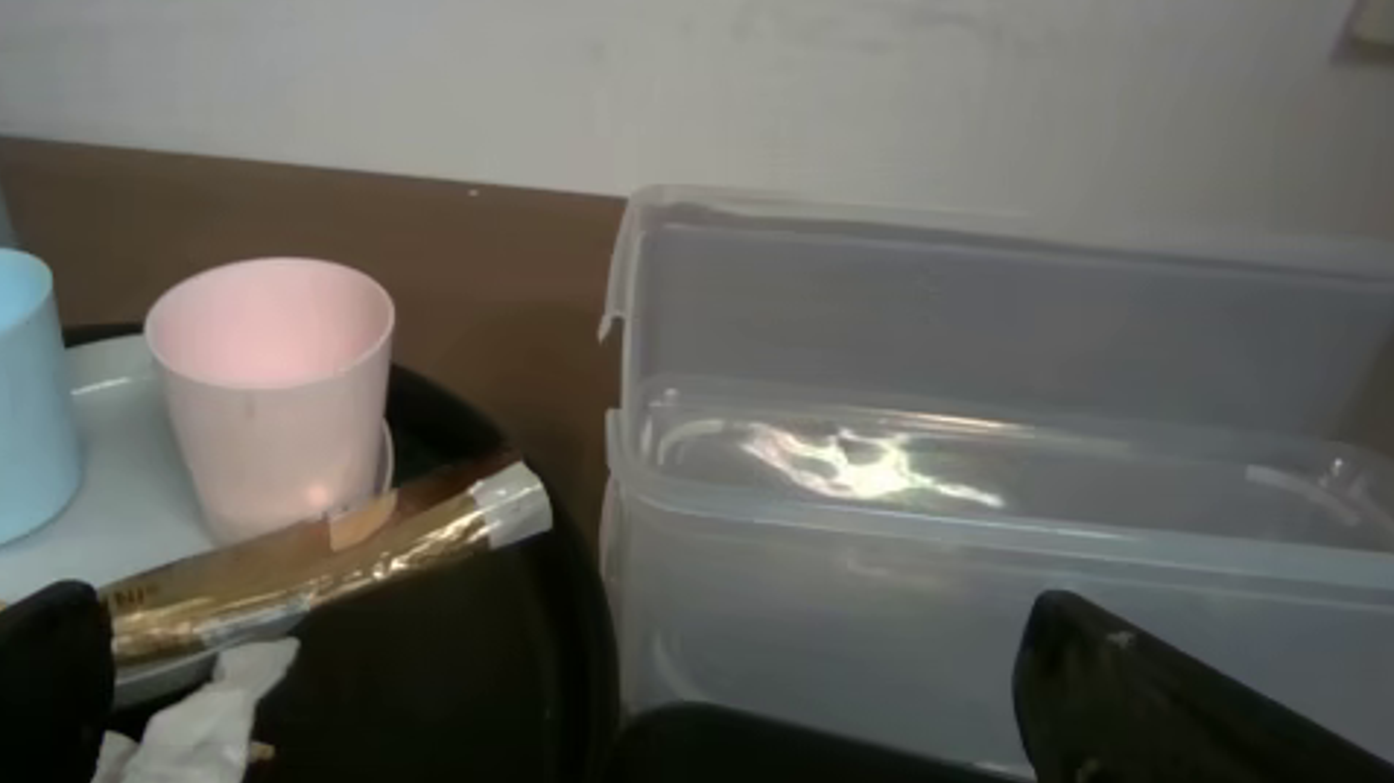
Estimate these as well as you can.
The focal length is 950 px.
Input: Does the pink cup measure less than 3 centimeters from side to side? Reply YES or NO.
Output: NO
Input: Farther one, the pink cup or the black tray near column 439, row 711?
Output: pink cup
Input: Compute the norm of the vector from the pink cup near column 270, row 328 to the black tray near column 439, row 711. (Unit: centimetres)
Output: 14.0
